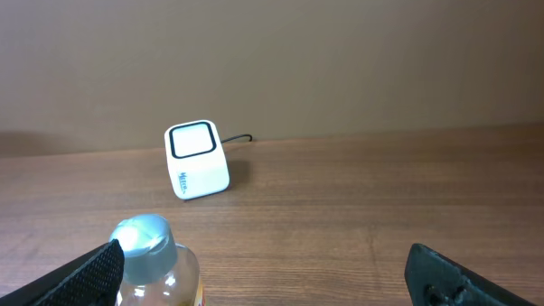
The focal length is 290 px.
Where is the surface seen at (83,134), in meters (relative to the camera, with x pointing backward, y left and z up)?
(-0.678, 0.446, 0.043)

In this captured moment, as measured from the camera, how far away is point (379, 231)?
0.361 meters

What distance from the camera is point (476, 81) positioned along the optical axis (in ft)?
1.819

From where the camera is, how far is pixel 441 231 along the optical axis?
0.351 meters

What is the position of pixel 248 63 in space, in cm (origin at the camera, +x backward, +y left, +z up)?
(-57.1, 4.5, 17.5)

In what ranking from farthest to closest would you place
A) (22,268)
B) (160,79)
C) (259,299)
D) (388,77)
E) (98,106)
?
1. (98,106)
2. (160,79)
3. (388,77)
4. (22,268)
5. (259,299)

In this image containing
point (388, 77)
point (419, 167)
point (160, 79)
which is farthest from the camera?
point (160, 79)

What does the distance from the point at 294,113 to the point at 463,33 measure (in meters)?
0.330

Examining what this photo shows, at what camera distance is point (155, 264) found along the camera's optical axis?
5.81 inches

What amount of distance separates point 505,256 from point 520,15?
425 millimetres

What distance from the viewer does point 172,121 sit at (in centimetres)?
64.4

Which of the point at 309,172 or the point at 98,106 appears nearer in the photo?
the point at 309,172

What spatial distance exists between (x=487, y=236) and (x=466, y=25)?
1.225 ft

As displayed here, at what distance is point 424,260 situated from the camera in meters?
0.086

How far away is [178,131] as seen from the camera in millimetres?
503

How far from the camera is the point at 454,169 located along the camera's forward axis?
1.532 ft

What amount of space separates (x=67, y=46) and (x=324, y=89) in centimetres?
53.3

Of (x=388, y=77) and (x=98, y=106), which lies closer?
(x=388, y=77)

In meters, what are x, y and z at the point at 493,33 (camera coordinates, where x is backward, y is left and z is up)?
(-0.513, -0.386, 0.208)

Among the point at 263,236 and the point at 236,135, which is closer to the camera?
the point at 263,236

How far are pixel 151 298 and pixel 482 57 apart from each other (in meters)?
0.635

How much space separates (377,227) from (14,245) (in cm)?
50.1

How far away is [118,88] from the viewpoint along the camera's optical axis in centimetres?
61.7
